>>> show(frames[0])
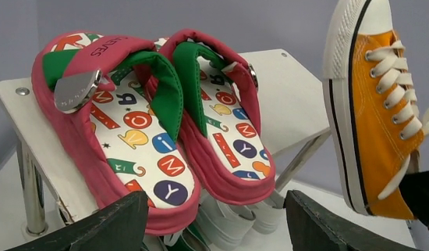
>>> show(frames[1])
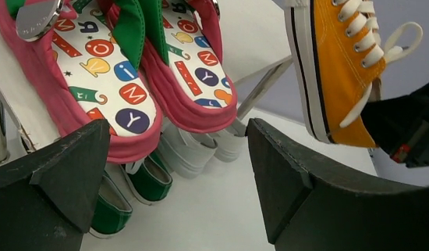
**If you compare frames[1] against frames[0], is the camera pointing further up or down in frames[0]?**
up

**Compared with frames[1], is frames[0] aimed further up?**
yes

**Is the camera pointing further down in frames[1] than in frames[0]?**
yes

